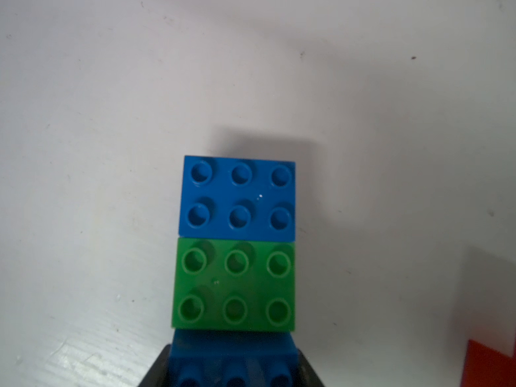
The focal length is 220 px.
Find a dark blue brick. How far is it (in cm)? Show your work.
Pixel: (237, 194)
Edges: (181, 196), (295, 202)
Apparent size = sqrt((295 - 181)^2 + (202 - 196)^2) = 114 px
Physical size ≈ 4.5 cm
Depth = focal length * physical size / apparent size = 220 * 4.5 / 114 = 8.7 cm
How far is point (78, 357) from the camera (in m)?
0.111
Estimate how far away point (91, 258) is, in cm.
11.8
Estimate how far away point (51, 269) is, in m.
0.116
